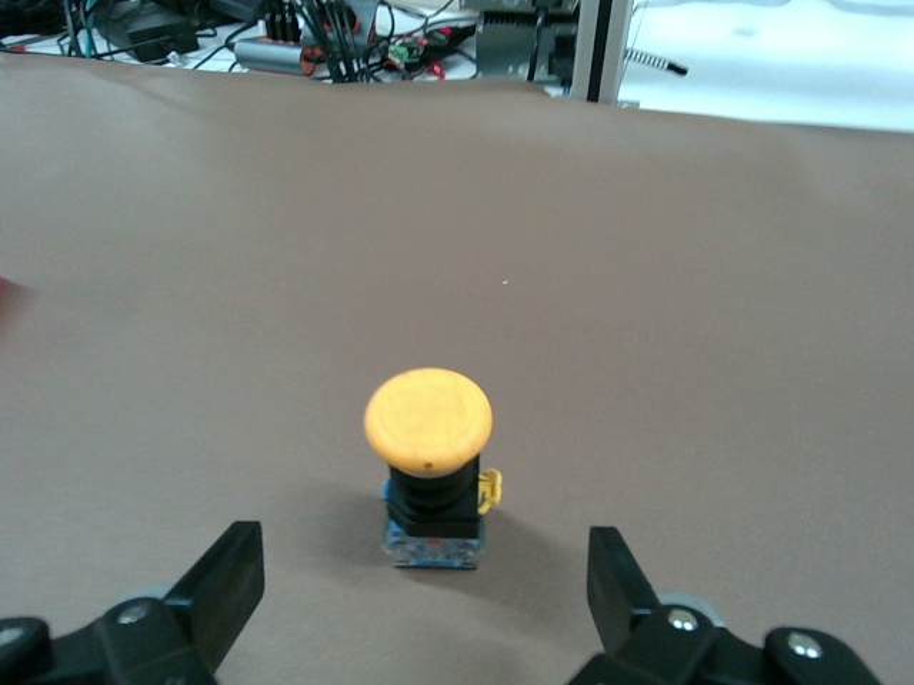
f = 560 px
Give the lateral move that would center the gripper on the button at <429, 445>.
Right 0.001 metres

